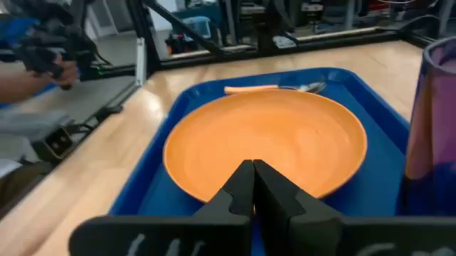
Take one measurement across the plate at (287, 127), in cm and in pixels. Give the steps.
Real size ≈ 22.4 cm
Opposite edges: (165, 148), (366, 140)
Size in the image = √((366 - 165)² + (148 - 140)²) = 201 px
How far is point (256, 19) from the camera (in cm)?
52.0
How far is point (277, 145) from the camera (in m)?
0.302
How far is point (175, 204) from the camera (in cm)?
26.4
